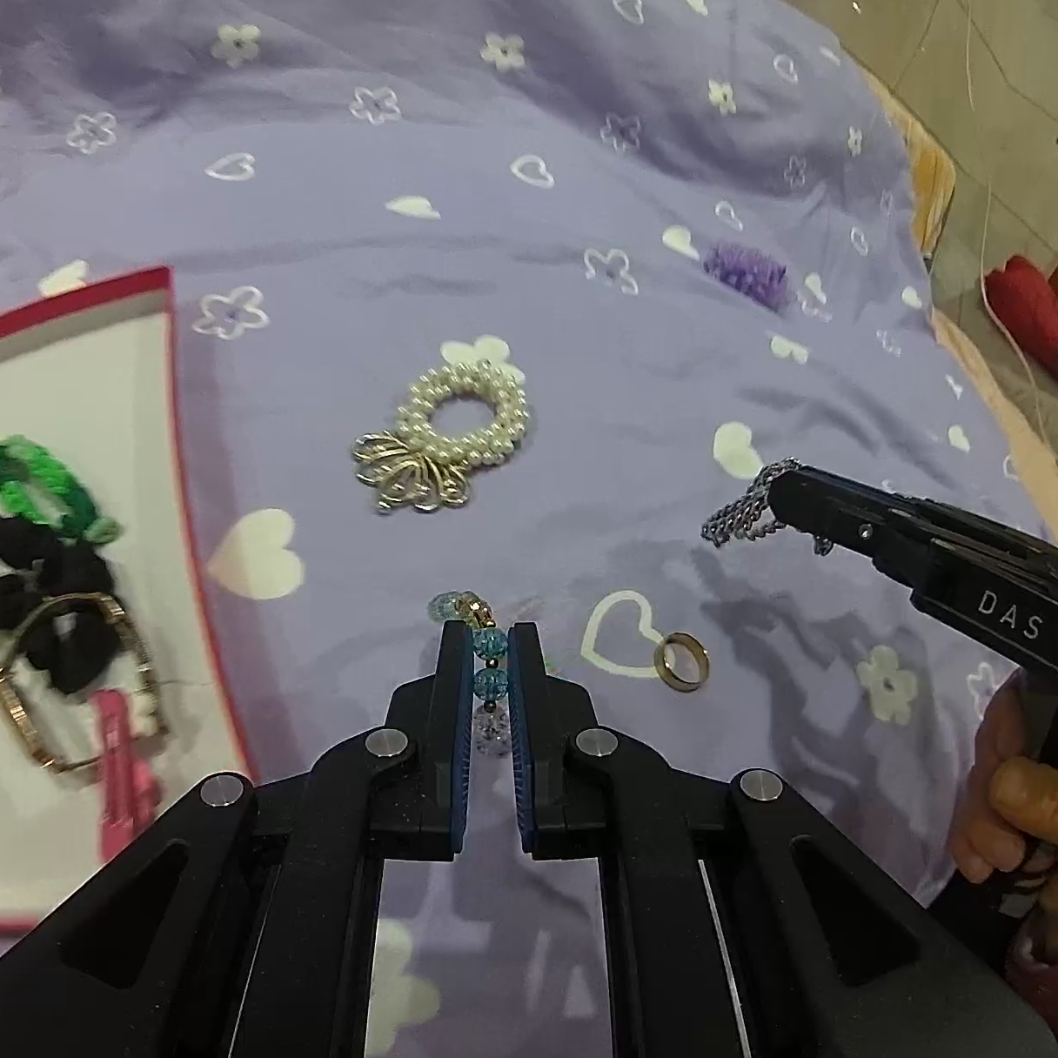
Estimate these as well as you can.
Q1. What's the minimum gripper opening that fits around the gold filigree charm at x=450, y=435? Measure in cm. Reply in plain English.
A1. The width of the gold filigree charm at x=450, y=435 is 4.5cm.

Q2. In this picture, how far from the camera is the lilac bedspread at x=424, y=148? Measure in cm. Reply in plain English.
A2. The camera is separated from the lilac bedspread at x=424, y=148 by 36.4cm.

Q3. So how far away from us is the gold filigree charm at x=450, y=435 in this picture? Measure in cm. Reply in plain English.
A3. Measured from the camera, the gold filigree charm at x=450, y=435 is 23.4cm away.

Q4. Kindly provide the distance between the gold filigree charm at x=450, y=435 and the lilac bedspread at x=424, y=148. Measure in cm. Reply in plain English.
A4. The distance from the gold filigree charm at x=450, y=435 to the lilac bedspread at x=424, y=148 is 29.0cm.

